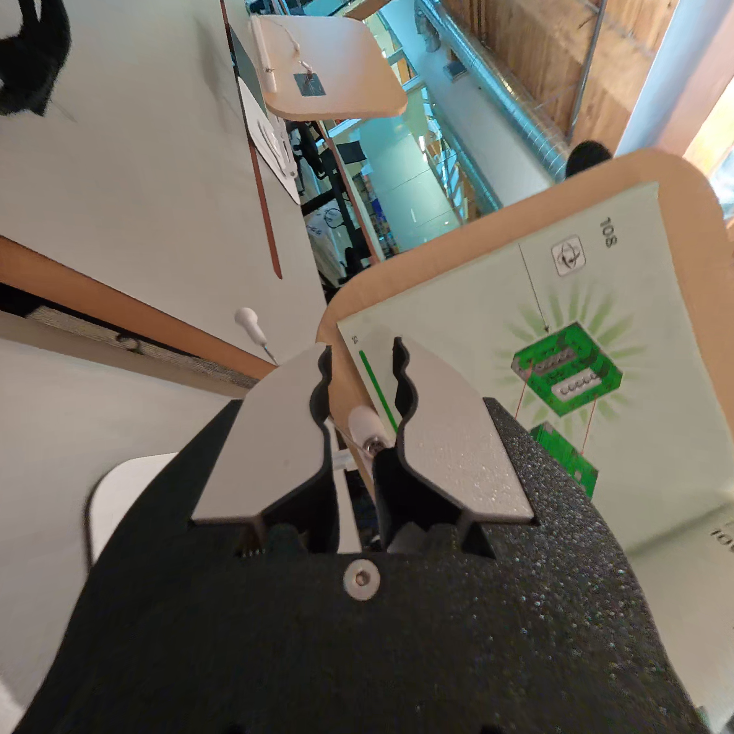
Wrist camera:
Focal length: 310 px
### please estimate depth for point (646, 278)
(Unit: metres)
0.163m

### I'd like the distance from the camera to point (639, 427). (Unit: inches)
6.7in

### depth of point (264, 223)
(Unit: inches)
17.8in

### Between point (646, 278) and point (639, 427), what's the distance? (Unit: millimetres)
81mm

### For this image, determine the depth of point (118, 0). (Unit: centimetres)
31.2cm

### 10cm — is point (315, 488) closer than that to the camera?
yes

